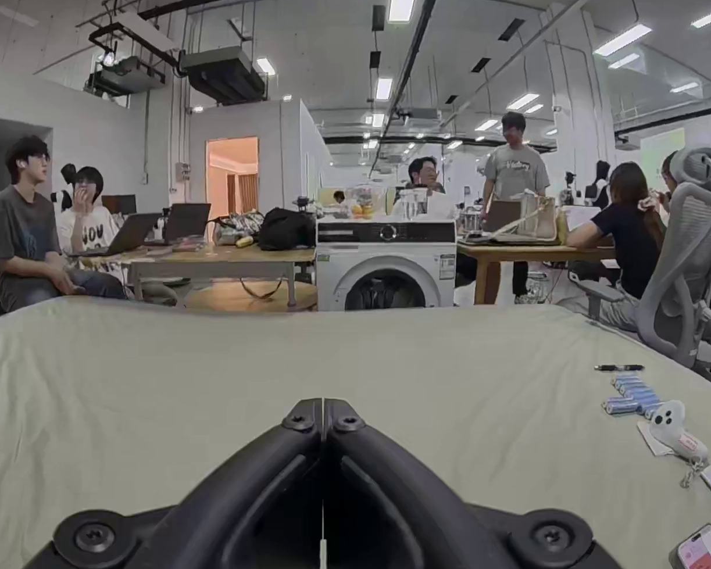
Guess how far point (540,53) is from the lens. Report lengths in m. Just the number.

5.22

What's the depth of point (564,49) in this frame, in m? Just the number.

4.56

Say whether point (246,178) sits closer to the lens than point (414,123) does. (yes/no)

yes

